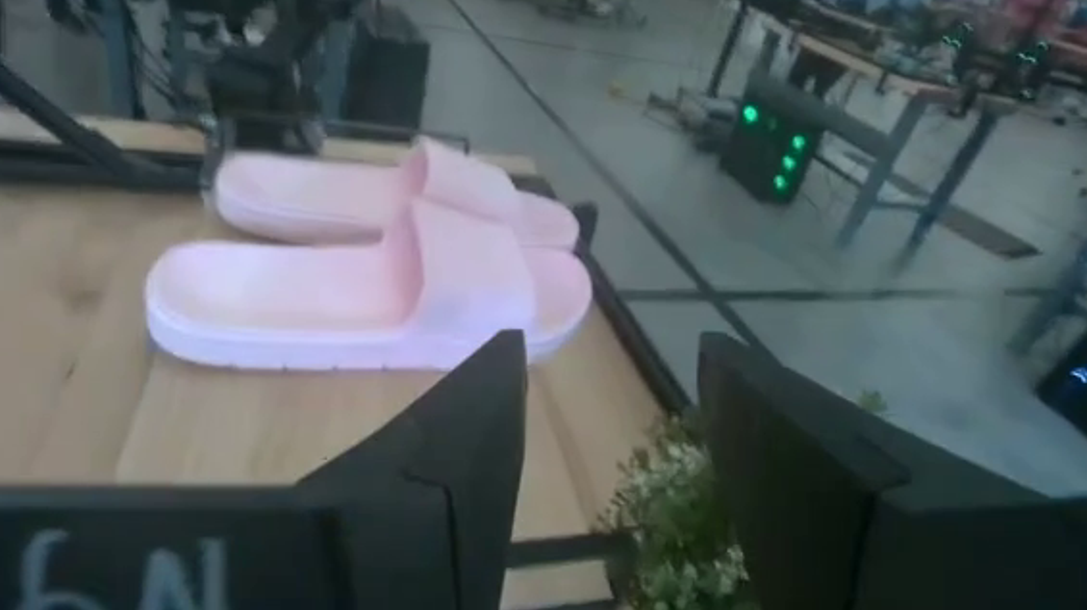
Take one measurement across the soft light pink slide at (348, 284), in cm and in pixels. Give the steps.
Physical span ≈ 25.0 cm
Endpoints: (147, 284), (589, 284)
Span in the image = 589 - 147 = 442 px
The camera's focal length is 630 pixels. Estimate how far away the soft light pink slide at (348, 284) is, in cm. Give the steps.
Depth = focal length · physical span / span in the image = 630 · 25.0 / 442 = 35.6 cm
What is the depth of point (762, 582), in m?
0.083
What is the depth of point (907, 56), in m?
3.241
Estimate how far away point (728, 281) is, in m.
2.671
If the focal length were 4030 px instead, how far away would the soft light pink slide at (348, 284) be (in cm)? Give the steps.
Depth = focal length · physical span / span in the image = 4030 · 25.0 / 442 = 227.9 cm
